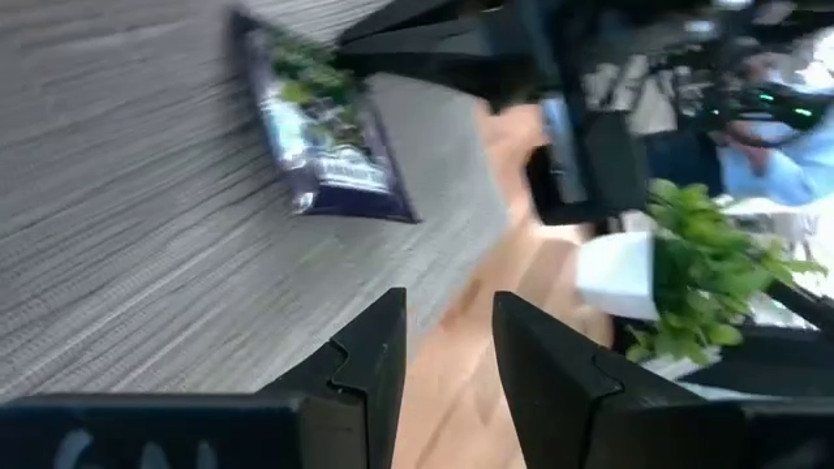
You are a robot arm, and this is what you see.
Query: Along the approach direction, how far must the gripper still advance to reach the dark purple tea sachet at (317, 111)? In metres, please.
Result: 0.058 m
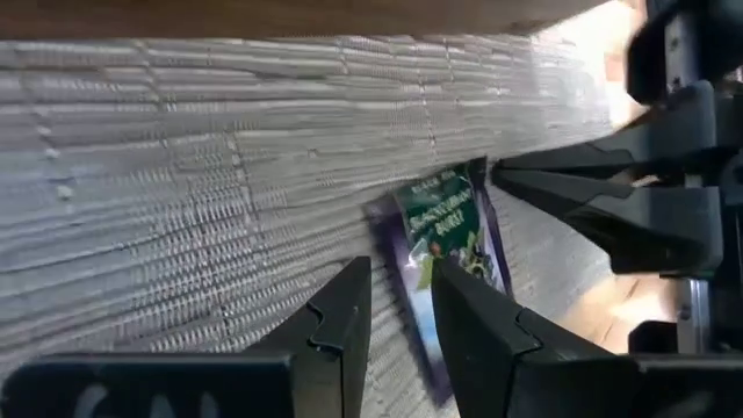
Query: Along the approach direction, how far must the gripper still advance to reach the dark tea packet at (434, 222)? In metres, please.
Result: 0.022 m
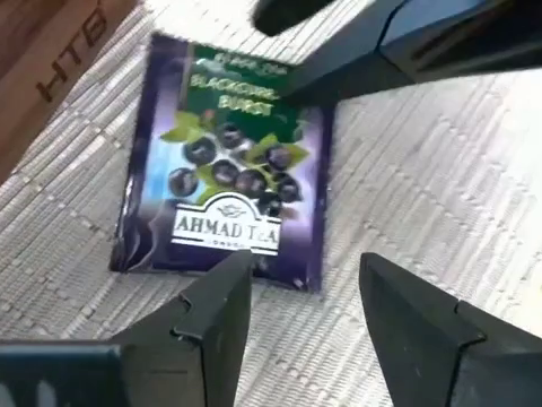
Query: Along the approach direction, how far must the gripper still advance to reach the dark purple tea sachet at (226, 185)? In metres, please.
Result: 0.019 m
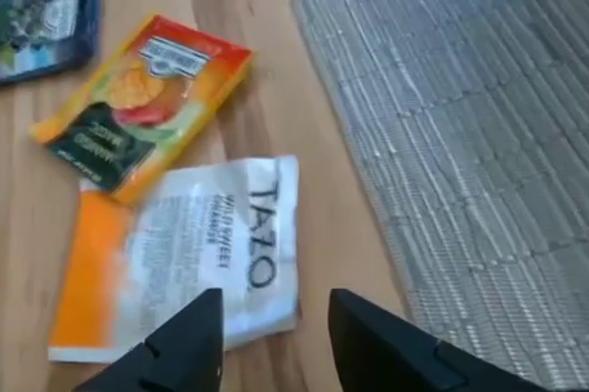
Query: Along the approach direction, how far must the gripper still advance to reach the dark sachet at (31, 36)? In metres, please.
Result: 0.117 m
